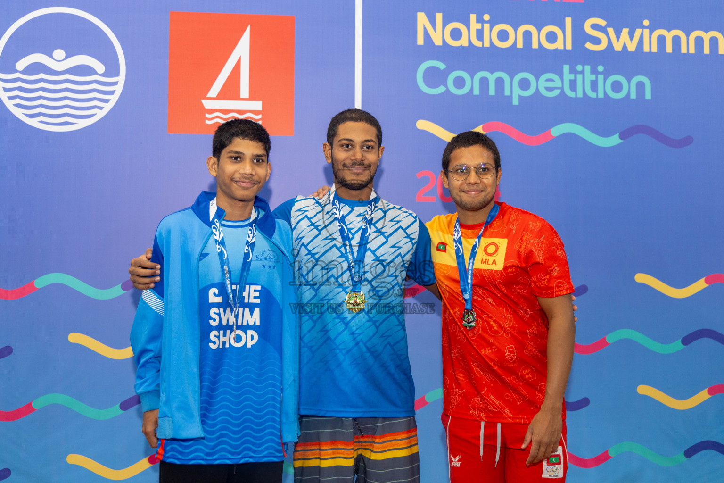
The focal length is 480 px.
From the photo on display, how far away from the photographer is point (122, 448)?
9.19ft

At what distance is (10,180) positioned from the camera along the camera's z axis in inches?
110

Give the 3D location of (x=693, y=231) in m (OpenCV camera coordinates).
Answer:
(2.14, -0.06, 3.12)

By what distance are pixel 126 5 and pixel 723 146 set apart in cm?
384

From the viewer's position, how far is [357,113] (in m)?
2.11

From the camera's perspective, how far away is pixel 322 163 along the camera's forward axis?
294 cm

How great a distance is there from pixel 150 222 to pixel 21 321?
914mm

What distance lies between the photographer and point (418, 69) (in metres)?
2.96

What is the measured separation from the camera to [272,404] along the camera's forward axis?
69.1 inches

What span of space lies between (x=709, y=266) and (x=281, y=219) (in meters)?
2.82

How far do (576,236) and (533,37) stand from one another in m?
1.28

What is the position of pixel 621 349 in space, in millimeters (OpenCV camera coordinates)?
(1632, 680, 3029)

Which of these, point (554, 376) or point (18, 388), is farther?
point (18, 388)

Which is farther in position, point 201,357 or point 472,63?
point 472,63

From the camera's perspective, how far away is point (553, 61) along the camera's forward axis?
304cm

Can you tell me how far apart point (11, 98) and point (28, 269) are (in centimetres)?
100

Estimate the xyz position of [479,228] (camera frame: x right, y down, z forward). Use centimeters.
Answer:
(49, -5, 201)

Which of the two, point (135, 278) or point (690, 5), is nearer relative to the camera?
point (135, 278)

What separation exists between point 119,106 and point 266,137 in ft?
4.70

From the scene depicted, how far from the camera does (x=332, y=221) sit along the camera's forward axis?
204 cm

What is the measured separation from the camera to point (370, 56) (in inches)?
116
